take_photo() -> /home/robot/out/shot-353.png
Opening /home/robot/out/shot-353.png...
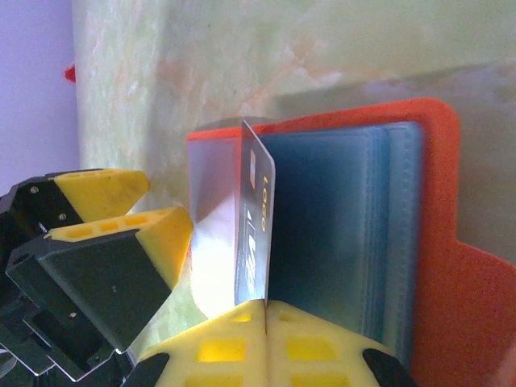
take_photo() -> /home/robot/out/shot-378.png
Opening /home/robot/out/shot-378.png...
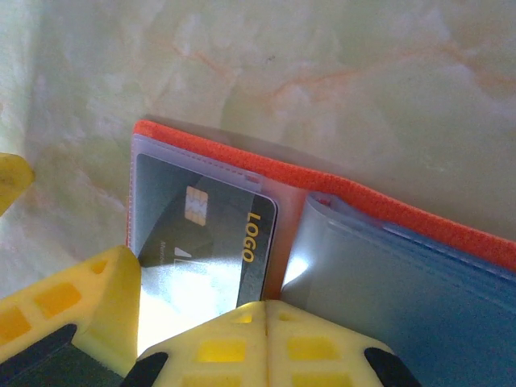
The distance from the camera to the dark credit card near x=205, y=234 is 0.101 m.
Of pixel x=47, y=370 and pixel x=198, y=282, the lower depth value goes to pixel x=47, y=370.
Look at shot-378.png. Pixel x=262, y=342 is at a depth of 0.067 m.
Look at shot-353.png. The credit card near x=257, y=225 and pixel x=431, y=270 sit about 0.055 m from each other.
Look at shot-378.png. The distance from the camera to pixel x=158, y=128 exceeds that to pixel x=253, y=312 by 0.023 m.
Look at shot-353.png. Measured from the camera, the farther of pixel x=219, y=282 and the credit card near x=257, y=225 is pixel x=219, y=282.
